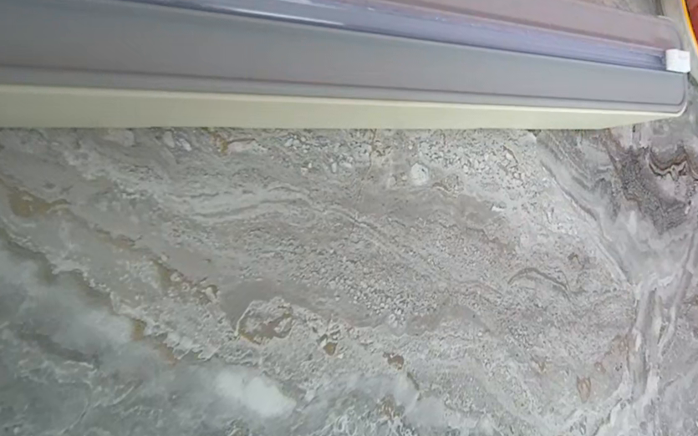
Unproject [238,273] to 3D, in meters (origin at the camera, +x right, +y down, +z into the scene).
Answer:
(-0.039, 0.019, 0.236)

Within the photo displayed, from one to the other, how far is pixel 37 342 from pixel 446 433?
17.2 cm

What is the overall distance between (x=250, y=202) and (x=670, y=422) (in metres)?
0.327

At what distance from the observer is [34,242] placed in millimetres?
208

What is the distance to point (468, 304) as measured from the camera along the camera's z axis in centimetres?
28.6

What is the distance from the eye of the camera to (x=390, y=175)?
26.7cm

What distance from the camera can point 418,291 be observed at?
0.272 m

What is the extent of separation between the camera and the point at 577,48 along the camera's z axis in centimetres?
23.9

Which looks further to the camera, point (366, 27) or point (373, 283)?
point (373, 283)

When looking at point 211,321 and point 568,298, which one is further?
point 568,298

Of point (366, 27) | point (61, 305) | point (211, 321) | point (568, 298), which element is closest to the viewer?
point (366, 27)

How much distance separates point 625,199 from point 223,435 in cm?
27.3

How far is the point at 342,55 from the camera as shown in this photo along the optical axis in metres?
0.189

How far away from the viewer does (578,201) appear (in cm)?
32.7

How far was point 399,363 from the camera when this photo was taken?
26.7 cm

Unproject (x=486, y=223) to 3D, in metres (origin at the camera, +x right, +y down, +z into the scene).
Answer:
(0.074, 0.002, 0.293)

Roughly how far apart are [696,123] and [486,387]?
0.277m

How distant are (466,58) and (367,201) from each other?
8.0 cm

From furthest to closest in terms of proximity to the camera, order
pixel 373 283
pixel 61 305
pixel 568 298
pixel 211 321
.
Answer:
pixel 568 298, pixel 373 283, pixel 211 321, pixel 61 305

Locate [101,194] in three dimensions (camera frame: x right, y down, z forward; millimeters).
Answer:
(-80, -8, 217)

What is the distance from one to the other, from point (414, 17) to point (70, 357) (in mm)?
155

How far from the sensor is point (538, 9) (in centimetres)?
23.1

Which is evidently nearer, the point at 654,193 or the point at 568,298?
the point at 568,298
